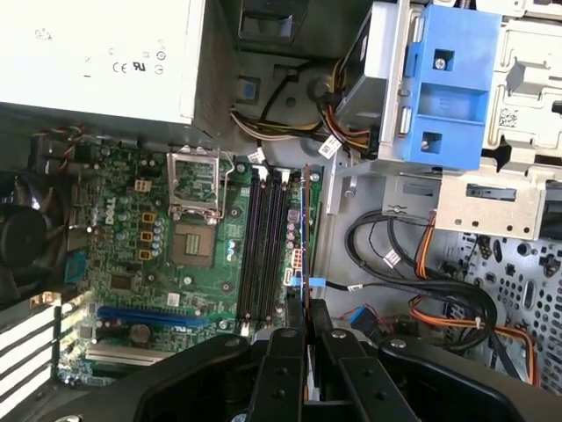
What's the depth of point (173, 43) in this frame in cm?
19.0 cm
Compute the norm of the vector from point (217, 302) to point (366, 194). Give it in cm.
18.6 cm
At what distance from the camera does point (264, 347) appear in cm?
11.8 cm
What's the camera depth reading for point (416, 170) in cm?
21.5 cm
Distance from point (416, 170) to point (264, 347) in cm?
15.1 cm
